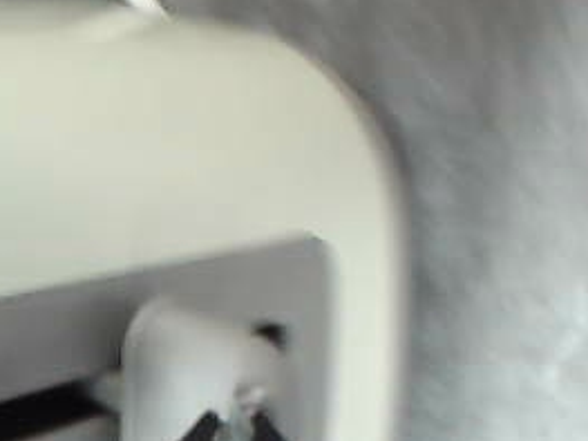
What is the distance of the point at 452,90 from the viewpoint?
0.22 meters

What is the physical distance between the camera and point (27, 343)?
0.14 metres

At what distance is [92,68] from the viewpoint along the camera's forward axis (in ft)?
0.55

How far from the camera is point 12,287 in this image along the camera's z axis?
0.444 ft

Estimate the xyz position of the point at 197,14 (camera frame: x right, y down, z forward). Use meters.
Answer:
(-0.025, -0.054, 0.267)

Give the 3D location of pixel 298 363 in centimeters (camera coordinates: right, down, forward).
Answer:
(0.1, 2.7, 18.6)

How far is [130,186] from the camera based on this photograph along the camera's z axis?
0.509ft

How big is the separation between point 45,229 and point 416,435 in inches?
4.97

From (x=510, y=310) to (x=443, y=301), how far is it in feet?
0.05

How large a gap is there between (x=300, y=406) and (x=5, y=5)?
0.621 feet

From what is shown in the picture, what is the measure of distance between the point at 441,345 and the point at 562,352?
0.03m

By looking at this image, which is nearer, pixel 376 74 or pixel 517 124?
pixel 517 124

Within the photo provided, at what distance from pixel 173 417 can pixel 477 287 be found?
100 millimetres

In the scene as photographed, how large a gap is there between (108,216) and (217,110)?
37 mm

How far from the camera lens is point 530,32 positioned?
8.02 inches

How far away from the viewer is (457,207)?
22.1 centimetres

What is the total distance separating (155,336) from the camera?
0.471ft

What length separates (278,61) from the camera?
0.21m

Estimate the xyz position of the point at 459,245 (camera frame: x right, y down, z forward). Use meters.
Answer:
(0.036, 0.005, 0.222)
